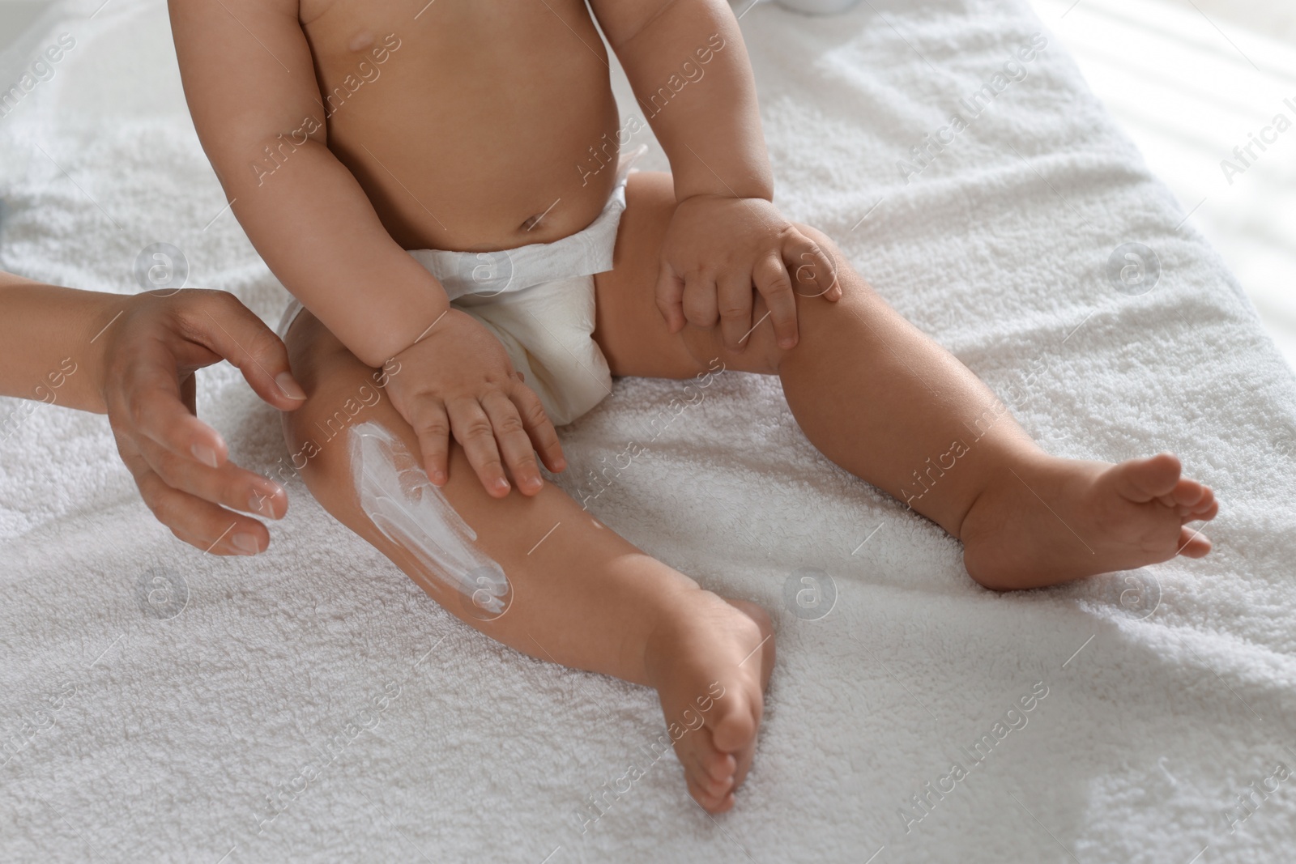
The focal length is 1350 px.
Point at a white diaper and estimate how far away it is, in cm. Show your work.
Position in the image: (538, 304)
Endpoints: (284, 310), (593, 304)
Apparent size = √((593 - 284)² + (310 - 304)²) = 309 px
True size ≈ 14.5 cm
Depth = focal length × true size / apparent size = 1350 × 14.5 / 309 = 63.3 cm
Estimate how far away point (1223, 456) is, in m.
0.584
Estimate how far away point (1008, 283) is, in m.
0.679
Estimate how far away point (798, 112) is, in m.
0.799
